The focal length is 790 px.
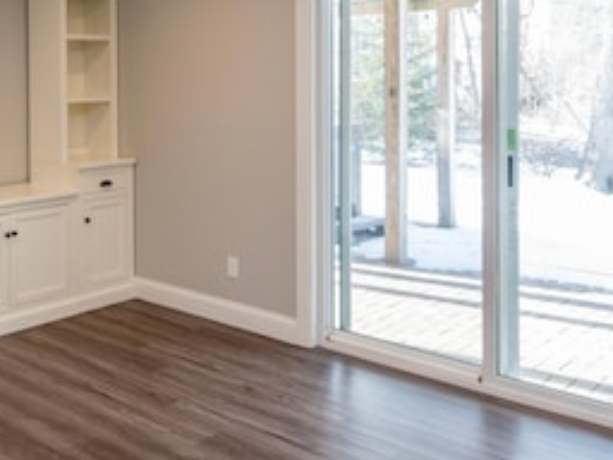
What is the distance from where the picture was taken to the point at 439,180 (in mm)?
4141

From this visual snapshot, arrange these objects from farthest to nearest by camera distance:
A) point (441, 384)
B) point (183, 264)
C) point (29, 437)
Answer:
point (183, 264)
point (441, 384)
point (29, 437)

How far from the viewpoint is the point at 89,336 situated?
14.8ft

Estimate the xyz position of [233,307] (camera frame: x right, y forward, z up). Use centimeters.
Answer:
(-46, 483, -46)

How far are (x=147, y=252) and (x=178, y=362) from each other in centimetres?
122

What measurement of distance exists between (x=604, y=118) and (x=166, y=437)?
7.57ft

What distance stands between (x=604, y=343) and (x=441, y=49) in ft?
4.98

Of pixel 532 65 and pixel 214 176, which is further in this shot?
pixel 214 176

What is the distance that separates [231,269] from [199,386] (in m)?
1.06

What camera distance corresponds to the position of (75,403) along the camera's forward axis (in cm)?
362

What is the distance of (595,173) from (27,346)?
2.99 metres

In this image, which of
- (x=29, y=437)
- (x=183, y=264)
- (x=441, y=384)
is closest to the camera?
(x=29, y=437)

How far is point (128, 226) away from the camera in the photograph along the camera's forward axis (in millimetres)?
5217

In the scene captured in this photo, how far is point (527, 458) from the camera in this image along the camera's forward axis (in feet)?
11.2

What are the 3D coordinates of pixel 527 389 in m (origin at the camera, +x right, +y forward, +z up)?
(0.96, 3.96, -0.70)

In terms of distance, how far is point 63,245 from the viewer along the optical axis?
15.7 feet

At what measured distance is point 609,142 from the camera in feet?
12.0

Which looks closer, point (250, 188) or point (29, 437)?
point (29, 437)

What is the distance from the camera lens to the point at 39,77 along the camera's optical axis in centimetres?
493

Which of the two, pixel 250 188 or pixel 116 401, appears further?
pixel 250 188

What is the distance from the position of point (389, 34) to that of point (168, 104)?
1521 millimetres

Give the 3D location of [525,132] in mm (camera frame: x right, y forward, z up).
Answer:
(973, 3845, 463)

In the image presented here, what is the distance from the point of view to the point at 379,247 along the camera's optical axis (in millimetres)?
4511
